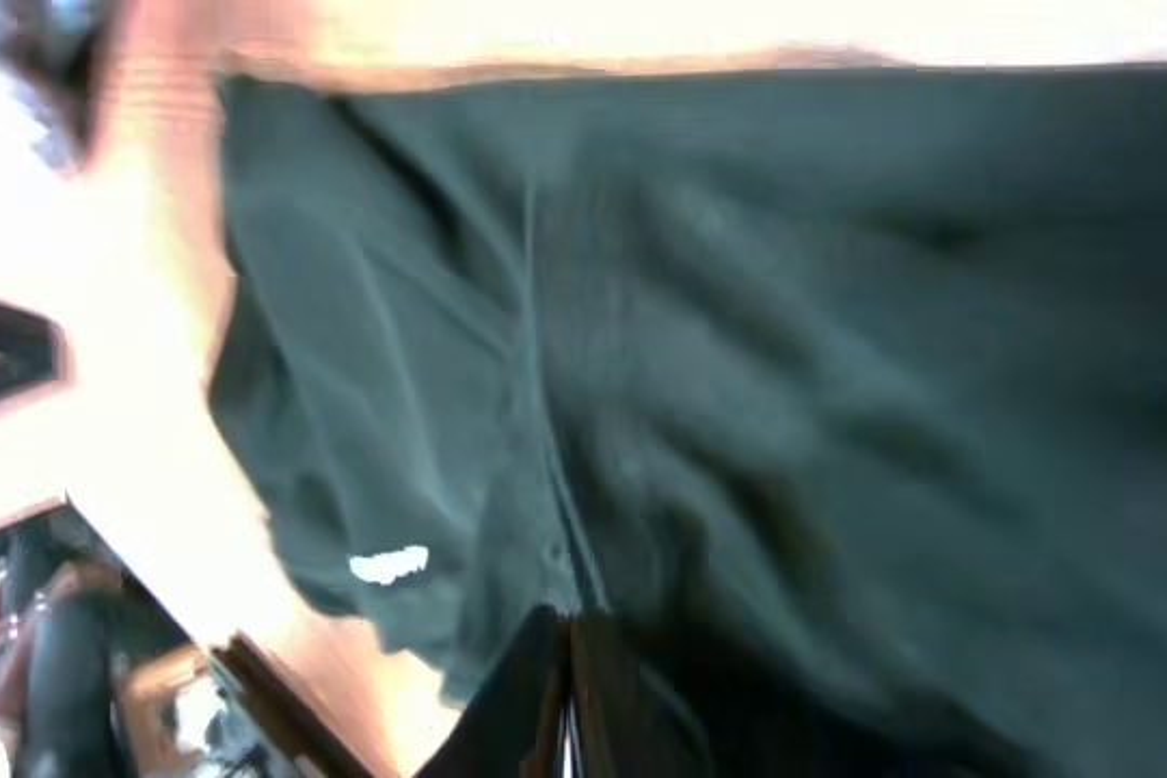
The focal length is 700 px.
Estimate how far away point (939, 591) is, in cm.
14.2
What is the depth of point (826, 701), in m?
0.158
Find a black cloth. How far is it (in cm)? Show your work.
Position in the image: (809, 325)
Edges: (736, 76), (736, 651)
Apparent span = 651 − 76 = 575 px
Actual span ≈ 13.2 cm
Distance = focal length × actual span ÷ apparent span = 700 × 13.2 ÷ 575 = 16.1 cm
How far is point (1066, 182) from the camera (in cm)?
11.9
